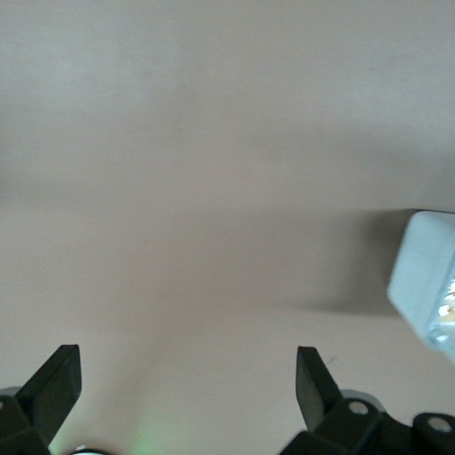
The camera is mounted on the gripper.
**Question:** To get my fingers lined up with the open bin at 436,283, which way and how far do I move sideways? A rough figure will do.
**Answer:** 27 cm to the right

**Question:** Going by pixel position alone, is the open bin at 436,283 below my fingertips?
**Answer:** no

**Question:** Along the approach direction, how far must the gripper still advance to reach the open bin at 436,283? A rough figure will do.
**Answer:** 26 cm

